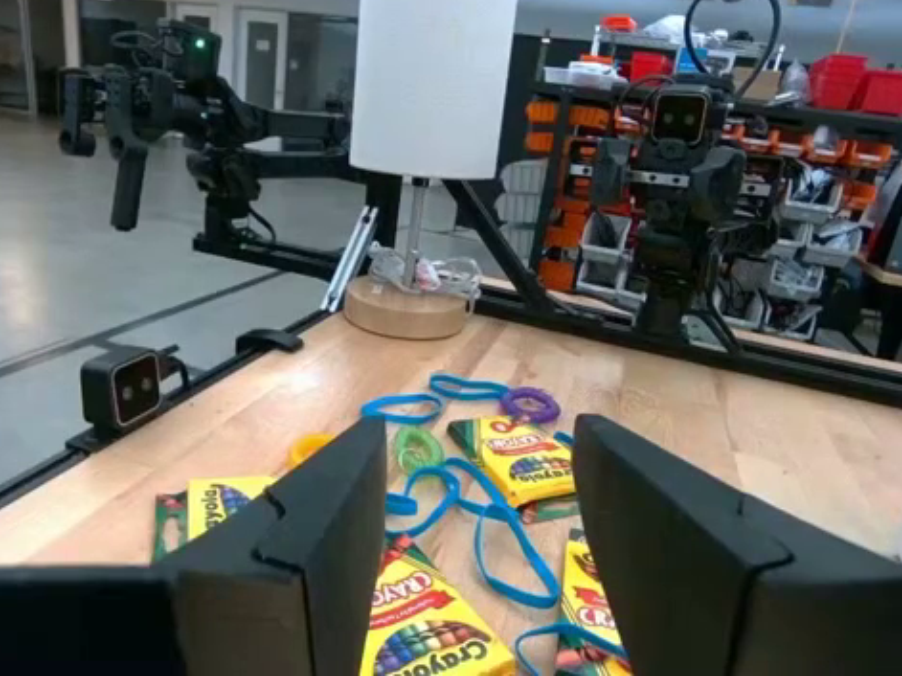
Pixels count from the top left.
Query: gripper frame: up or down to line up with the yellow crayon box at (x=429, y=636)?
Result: Down.
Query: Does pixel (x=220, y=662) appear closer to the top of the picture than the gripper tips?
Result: No.
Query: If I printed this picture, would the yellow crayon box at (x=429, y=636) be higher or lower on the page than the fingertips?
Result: Lower.
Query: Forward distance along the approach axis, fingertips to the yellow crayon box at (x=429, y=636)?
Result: 121mm.
